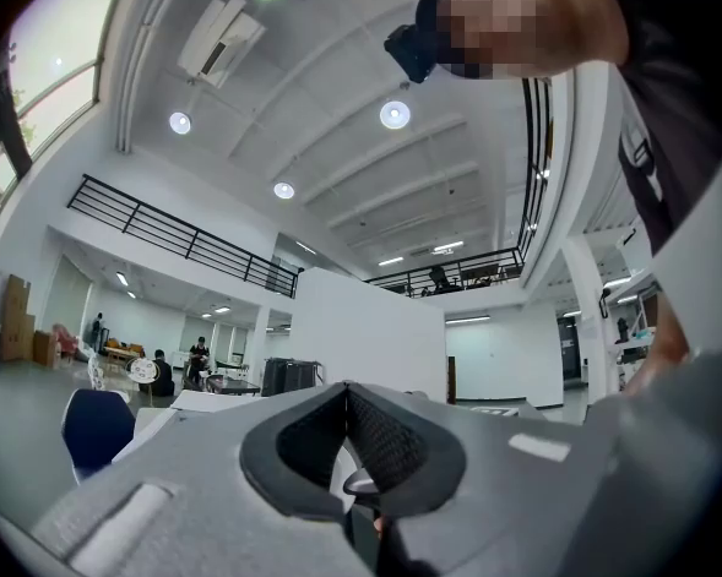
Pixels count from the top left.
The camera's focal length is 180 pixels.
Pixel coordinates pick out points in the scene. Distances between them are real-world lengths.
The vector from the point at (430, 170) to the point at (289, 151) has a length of three hundred forty-nine centimetres.
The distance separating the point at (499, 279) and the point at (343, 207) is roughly four hundred seventy-four centimetres.
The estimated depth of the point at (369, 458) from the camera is eight centimetres.
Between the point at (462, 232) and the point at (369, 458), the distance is six hundred ninety-seven centimetres.
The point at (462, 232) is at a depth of five hundred seventy-nine centimetres.
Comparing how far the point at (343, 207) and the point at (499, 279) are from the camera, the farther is the point at (343, 207).
